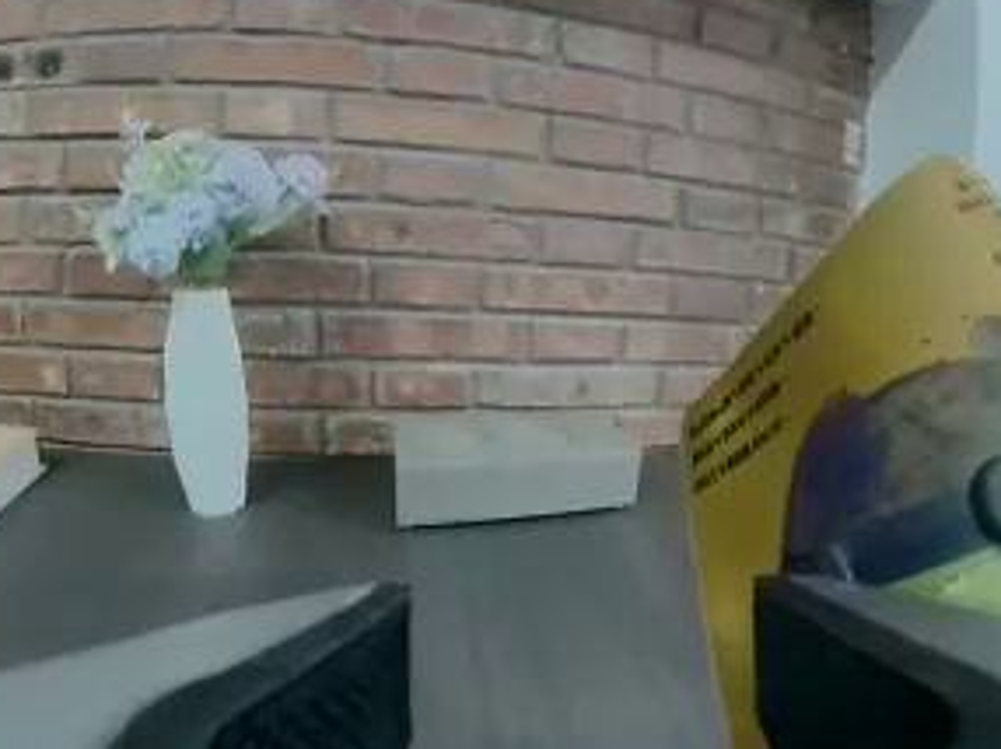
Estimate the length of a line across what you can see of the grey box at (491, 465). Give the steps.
Actual span ≈ 24.1 cm
Edge pixels: (392, 473), (640, 455)
Apparent span = √((640 − 392)² + (473 − 455)²) = 249 px
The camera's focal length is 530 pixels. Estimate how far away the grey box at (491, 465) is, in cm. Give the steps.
Distance = focal length × actual span / apparent span = 530 × 24.1 / 249 = 51.3 cm
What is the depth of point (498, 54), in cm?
55.6
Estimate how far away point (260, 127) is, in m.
0.502
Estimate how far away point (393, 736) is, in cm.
7.9
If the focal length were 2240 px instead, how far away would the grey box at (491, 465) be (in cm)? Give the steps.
Distance = focal length × actual span / apparent span = 2240 × 24.1 / 249 = 216.8 cm
